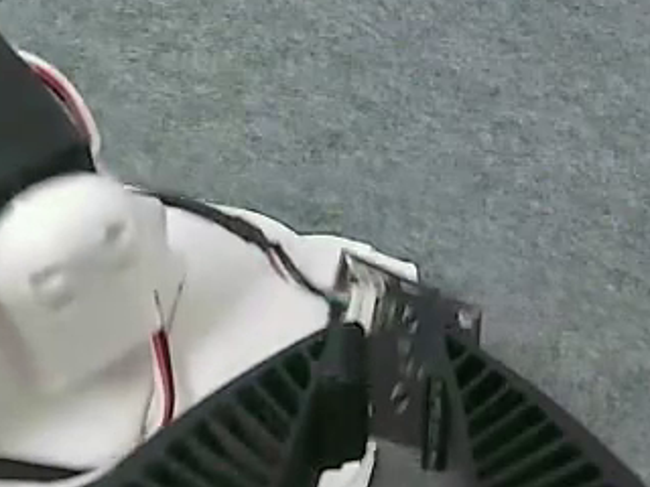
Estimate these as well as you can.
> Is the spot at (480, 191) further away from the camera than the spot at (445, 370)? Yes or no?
yes
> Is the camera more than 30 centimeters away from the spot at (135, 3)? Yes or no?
yes
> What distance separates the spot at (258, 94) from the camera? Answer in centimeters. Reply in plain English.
The camera is separated from the spot at (258, 94) by 42.7 centimeters.
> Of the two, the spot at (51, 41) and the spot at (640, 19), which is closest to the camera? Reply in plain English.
Between the spot at (51, 41) and the spot at (640, 19), the one that comes first in depth is the spot at (51, 41).
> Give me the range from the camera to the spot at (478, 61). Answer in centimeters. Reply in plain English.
The distance between the camera and the spot at (478, 61) comes out to 47.3 centimeters.
